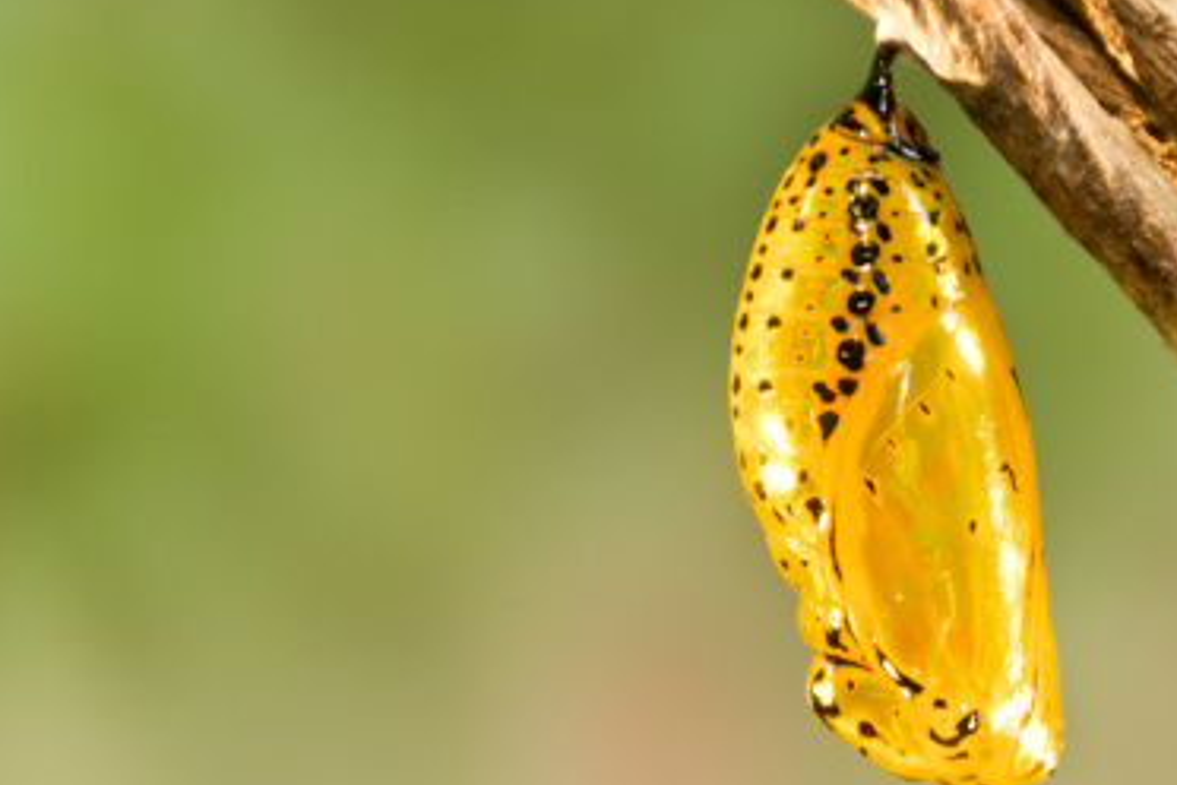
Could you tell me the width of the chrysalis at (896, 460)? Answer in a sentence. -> The chrysalis at (896, 460) measures 0.010 metres across.
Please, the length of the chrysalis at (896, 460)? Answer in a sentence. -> Lengthwise, the chrysalis at (896, 460) comes in at around 0.026 metres.
